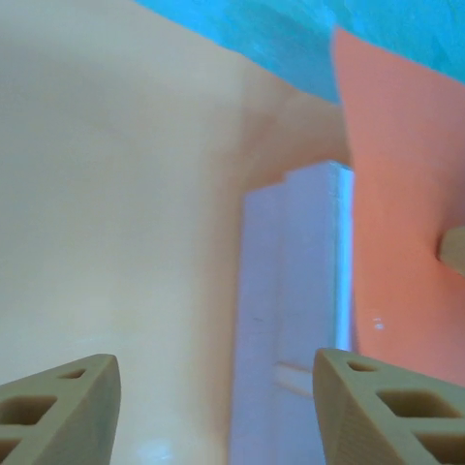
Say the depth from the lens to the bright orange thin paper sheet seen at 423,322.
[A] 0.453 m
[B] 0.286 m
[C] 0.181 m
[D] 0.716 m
[C]
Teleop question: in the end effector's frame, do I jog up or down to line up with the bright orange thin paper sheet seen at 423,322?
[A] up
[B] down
[B]
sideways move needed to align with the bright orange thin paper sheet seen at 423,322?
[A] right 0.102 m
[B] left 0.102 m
[A]
